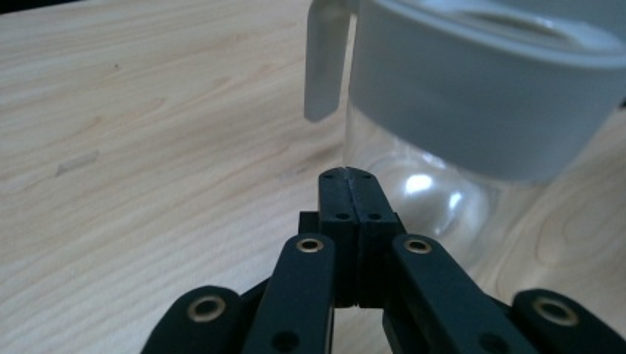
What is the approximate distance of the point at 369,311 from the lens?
0.426ft

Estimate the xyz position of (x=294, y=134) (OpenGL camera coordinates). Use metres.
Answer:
(-0.012, 0.028, -0.201)

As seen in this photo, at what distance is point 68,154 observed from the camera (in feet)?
0.624

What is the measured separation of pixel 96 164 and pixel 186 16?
0.209 metres

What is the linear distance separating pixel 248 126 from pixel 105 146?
0.088m

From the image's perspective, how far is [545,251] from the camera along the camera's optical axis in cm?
14.7

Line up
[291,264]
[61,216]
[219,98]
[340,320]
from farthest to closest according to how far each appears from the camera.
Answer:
[219,98]
[61,216]
[340,320]
[291,264]

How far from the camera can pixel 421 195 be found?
0.168 meters

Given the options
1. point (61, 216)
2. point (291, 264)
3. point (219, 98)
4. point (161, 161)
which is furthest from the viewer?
point (219, 98)

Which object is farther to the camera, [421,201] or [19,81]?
[19,81]

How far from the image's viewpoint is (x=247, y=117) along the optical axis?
213 mm

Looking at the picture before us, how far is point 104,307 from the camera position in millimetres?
131

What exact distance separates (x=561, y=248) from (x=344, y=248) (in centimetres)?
13.0

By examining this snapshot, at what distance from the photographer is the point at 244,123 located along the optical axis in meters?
0.209

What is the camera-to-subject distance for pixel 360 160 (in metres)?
0.186

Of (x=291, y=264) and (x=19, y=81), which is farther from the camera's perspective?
(x=19, y=81)

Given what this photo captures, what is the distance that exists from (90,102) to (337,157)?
18.1 cm

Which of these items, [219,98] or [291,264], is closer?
[291,264]

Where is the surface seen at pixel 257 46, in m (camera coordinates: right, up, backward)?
(-0.050, 0.117, -0.279)

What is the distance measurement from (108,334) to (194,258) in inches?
1.63

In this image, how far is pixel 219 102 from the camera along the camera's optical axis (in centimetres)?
22.5

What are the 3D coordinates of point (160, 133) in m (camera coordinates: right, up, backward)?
(-0.098, 0.029, -0.202)

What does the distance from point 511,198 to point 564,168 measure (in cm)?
4.2
